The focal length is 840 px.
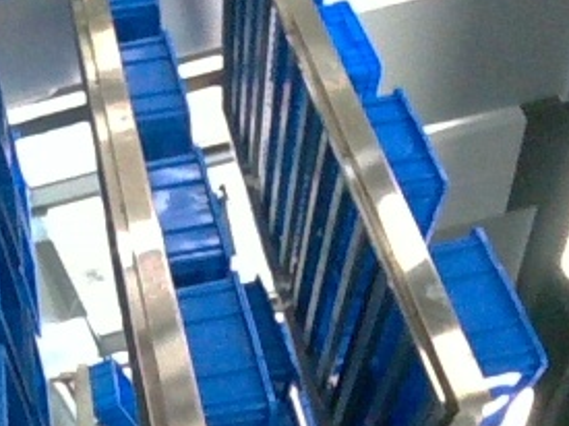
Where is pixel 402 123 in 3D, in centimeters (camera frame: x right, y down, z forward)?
(29.3, -22.2, 219.6)

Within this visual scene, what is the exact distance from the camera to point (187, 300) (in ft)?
5.99

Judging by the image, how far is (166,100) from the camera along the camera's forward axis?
224.9 cm

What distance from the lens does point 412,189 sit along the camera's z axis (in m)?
2.07

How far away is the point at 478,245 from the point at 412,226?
5.65 inches

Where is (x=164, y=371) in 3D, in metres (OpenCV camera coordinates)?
(-0.246, 0.327, 1.686)

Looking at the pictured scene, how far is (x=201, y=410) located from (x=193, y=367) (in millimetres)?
104

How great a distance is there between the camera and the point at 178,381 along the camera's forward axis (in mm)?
1670

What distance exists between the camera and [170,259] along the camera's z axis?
191.1 centimetres

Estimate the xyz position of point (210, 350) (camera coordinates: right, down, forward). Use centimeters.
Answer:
(-15.7, 29.2, 173.9)

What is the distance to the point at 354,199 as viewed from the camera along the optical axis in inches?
77.53

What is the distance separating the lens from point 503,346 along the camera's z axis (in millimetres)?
1719

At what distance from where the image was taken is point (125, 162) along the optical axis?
208.4 centimetres

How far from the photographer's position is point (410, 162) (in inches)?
83.02
